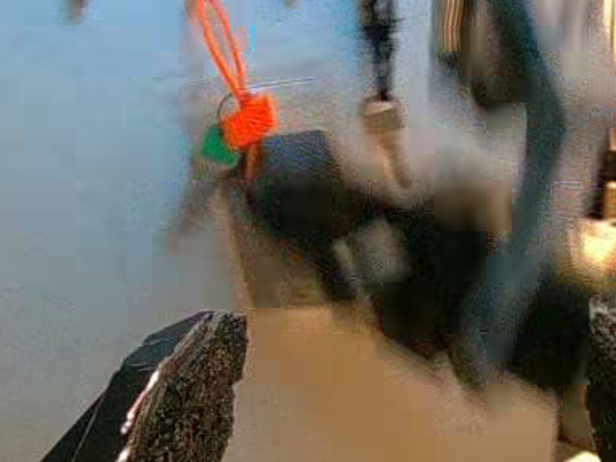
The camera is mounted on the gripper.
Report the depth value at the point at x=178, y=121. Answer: The z-distance from the camera to the point at x=178, y=121 is 10.1 inches.
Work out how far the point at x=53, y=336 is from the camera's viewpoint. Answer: The point at x=53, y=336 has a depth from the camera of 10.1 inches.
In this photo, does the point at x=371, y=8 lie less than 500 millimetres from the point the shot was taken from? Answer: Yes
